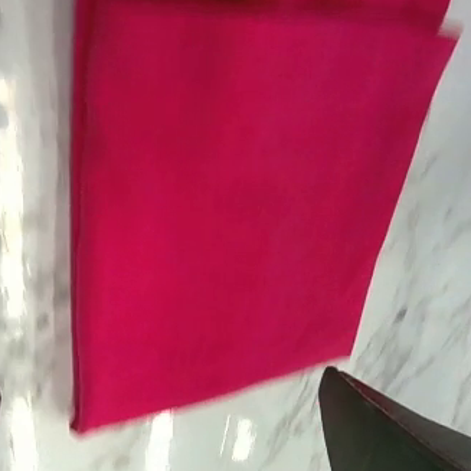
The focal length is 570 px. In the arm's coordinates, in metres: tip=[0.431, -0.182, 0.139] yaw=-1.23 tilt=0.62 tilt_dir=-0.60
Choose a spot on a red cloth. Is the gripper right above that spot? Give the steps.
Red cloth: pixel (245, 133)
Spot straight below the gripper: (14, 231)
Gap right in the image ~ 0.105 m
Gap up in the image ~ 0.033 m
Image right, in the arm's axes = (cos(yaw), sin(yaw)) = (cos(-1.23), sin(-1.23)) = (0.334, -0.942)
Image up, in the arm's axes = (-sin(yaw), cos(yaw)) = (0.942, 0.334)
Move = gap right * image right + gap up * image up = 0.105 * (0.334, -0.942) + 0.033 * (0.942, 0.334) = (0.066, -0.088) m
Target = tip + move = (0.431, -0.182) + (0.066, -0.088) = (0.497, -0.270) m
Length of the move = sqrt(0.066**2 + (-0.088)**2) = 0.110 m
Lined up (within 0.02 m)? 0.110 >= 0.02, so no
